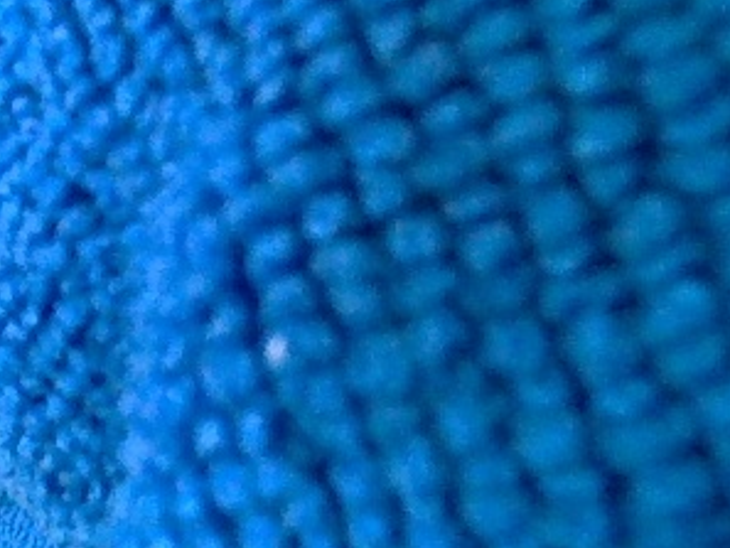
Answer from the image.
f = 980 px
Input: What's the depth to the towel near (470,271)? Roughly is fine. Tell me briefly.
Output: In this image, the depth of the towel near (470,271) is roughly 6 centimeters.
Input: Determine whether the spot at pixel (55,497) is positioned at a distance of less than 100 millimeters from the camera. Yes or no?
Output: yes
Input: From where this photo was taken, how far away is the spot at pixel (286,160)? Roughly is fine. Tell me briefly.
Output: Measured from the camera, the spot at pixel (286,160) is 6 centimeters away.
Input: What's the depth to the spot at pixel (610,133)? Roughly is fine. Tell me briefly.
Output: The distance between the lens and the spot at pixel (610,133) is 6 centimeters.
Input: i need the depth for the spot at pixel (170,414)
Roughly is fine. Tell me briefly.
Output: The spot at pixel (170,414) has a depth from the camera of 6 centimeters.
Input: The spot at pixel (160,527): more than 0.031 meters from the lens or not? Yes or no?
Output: yes
